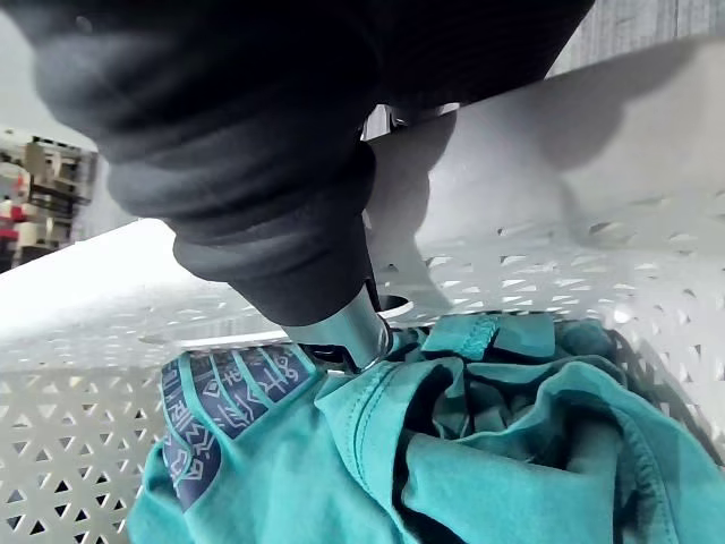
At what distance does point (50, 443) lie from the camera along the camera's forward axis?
21.0 cm

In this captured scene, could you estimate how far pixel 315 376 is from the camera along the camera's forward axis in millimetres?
168

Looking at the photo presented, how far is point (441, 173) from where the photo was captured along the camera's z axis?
2.53 inches

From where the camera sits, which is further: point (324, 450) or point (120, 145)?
point (324, 450)

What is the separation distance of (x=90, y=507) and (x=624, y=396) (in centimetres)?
28.9

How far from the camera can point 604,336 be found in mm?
145

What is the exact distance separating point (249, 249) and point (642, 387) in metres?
0.152

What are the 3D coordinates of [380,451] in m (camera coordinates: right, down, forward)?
(0.008, 0.052, 0.106)

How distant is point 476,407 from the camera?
0.414ft

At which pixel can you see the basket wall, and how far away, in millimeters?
(544, 204), 63 millimeters

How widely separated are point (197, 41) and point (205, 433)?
0.583 ft

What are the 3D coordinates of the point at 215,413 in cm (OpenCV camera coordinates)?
(-7.1, 6.6, 17.4)

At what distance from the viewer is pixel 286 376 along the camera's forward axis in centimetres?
17.2

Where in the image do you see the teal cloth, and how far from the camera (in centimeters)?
(453, 453), 9.7 centimeters

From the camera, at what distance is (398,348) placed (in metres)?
0.145

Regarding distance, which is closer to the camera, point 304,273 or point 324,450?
point 304,273

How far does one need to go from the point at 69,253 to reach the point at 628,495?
0.176 meters

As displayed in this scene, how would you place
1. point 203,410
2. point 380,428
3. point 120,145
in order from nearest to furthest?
1. point 120,145
2. point 380,428
3. point 203,410

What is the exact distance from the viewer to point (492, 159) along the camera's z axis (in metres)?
0.061
